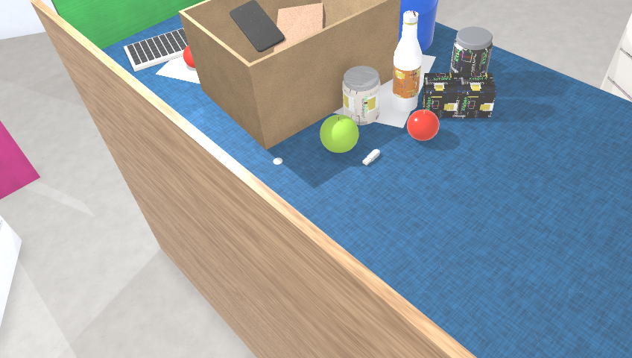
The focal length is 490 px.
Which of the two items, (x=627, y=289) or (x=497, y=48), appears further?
(x=497, y=48)

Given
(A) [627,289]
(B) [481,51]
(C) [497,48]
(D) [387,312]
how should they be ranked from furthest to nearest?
(C) [497,48] → (B) [481,51] → (A) [627,289] → (D) [387,312]

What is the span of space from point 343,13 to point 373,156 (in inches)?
17.91

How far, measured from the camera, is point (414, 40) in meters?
1.032

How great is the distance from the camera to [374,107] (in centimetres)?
109.7

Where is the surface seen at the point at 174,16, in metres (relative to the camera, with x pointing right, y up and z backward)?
(-0.448, 0.514, -1.552)

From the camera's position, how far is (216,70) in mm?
1100

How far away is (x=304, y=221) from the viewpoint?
710mm

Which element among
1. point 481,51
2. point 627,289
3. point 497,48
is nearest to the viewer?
point 627,289

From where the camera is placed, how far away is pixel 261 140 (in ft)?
3.570

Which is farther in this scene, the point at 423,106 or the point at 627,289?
the point at 423,106

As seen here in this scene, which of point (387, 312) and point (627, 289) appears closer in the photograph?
point (387, 312)

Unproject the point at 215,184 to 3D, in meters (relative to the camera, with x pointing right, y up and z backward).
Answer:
(-0.187, -0.010, -0.908)

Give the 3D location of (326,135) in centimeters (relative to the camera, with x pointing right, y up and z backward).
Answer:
(2.1, 9.1, -103.1)

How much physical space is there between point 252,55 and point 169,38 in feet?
0.984

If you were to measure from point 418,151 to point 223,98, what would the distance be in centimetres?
47.0

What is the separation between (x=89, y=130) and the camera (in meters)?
2.661

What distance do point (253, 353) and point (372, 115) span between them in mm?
1043

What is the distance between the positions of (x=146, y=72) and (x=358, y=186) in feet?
2.352

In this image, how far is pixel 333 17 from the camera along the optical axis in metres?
1.327

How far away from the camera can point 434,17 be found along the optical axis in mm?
1275

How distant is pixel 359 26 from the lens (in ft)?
3.487

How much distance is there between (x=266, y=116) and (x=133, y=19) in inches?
27.67
